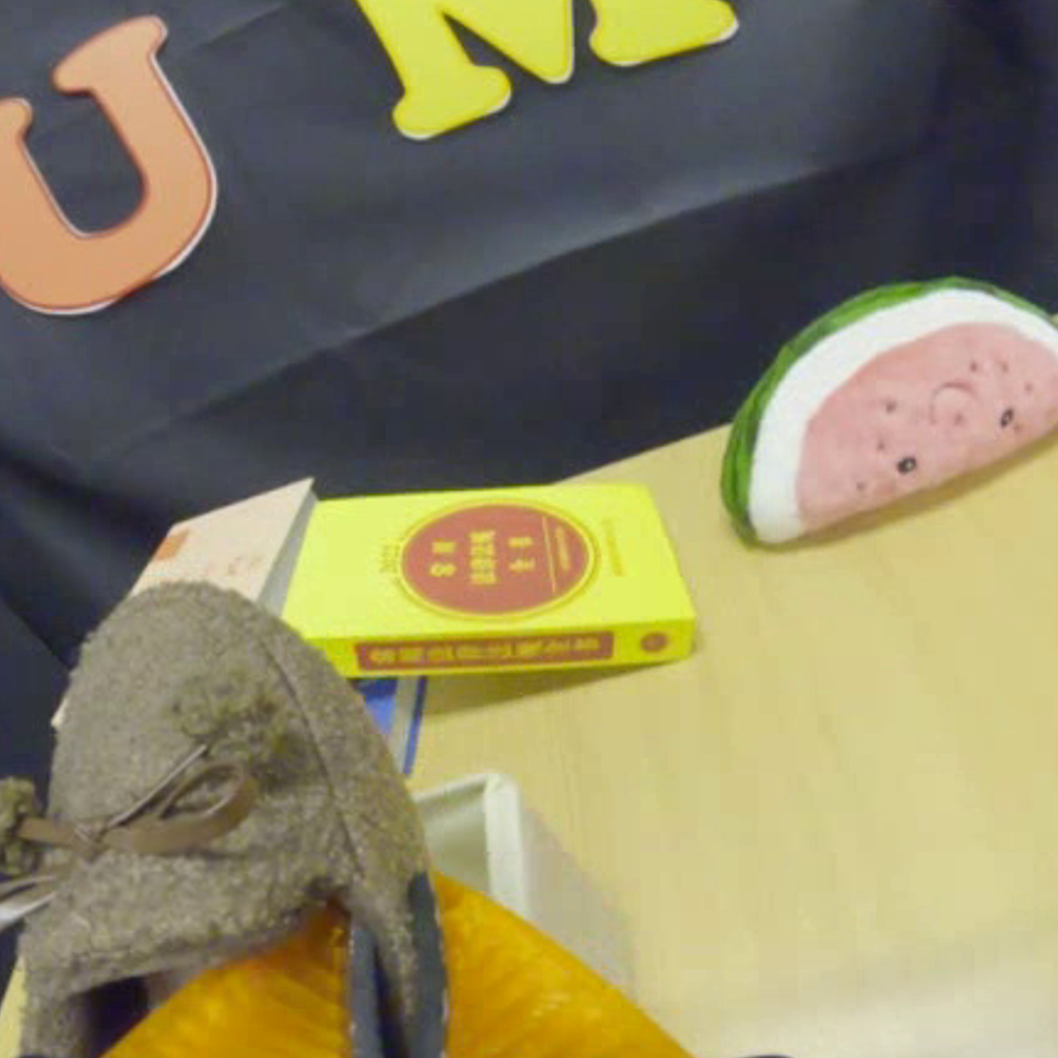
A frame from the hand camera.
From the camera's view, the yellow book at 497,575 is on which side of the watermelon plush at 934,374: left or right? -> Left
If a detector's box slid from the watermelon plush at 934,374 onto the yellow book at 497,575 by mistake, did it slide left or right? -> Left
